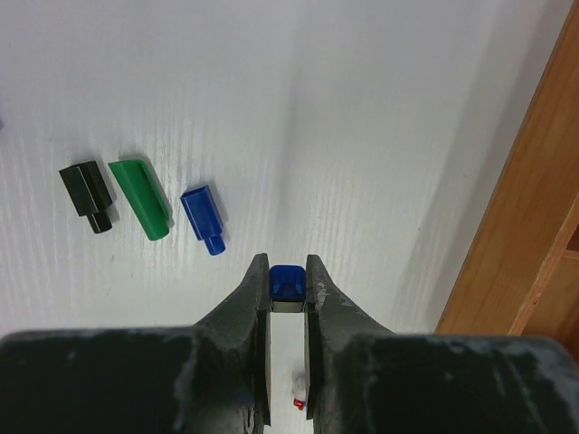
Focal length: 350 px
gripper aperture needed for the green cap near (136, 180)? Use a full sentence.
The green cap near (136, 180) measures 1.4cm across.
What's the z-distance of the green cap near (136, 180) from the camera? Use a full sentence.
The distance between the lens and the green cap near (136, 180) is 16.3cm.
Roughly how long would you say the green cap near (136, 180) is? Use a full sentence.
Taking its longest dimension, the green cap near (136, 180) measures about 3.9cm.
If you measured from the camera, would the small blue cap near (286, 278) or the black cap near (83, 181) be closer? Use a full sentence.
Measured from the camera, the closer of the small blue cap near (286, 278) and the black cap near (83, 181) is the small blue cap.
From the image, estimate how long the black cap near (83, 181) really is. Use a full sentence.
In the real world, the longest dimension of the black cap near (83, 181) is about 3.3cm.
